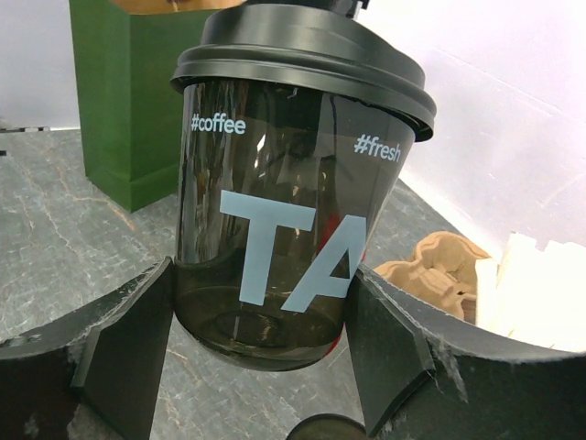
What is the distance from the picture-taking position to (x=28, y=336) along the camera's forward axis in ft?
0.245

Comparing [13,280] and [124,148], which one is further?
[124,148]

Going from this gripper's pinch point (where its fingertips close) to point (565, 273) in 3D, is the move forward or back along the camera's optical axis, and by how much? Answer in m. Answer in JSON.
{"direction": "forward", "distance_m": 0.171}

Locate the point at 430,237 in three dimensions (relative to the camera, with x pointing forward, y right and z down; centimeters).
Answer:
(54.8, 18.4, 2.4)

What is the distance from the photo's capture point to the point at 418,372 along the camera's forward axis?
7.7 centimetres

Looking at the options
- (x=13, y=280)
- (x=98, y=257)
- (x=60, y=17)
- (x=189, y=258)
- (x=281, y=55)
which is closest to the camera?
(x=281, y=55)

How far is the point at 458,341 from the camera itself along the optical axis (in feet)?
0.242

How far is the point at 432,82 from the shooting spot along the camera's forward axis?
0.771 metres

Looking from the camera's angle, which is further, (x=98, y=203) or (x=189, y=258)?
(x=98, y=203)

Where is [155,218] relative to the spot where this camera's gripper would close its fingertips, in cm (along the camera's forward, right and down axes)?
(41.1, -18.7, -1.9)

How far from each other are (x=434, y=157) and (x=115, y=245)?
601 millimetres

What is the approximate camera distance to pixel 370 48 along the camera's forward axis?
0.103 m

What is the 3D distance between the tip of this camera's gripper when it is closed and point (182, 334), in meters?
0.322

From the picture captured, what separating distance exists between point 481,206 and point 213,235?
705 millimetres

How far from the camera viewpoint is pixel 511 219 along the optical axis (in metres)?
0.682

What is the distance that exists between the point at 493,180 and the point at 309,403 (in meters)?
0.504

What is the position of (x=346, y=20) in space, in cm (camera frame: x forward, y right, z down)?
(10.1, 1.3, -5.0)

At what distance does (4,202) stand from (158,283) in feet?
1.744

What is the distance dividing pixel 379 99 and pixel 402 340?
0.059 meters

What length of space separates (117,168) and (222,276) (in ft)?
1.560

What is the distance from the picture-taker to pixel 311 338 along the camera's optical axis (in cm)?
12.1

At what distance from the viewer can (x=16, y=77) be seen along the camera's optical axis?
660mm

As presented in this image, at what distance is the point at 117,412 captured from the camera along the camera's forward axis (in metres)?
0.085

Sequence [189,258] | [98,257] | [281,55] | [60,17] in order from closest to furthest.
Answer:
[281,55]
[189,258]
[98,257]
[60,17]

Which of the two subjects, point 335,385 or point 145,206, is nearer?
point 335,385

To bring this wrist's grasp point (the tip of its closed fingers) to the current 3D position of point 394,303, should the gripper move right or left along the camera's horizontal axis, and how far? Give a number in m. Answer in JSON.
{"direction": "right", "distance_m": 0.038}

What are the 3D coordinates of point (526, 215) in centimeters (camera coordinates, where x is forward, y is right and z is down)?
(66.2, 37.3, -0.7)
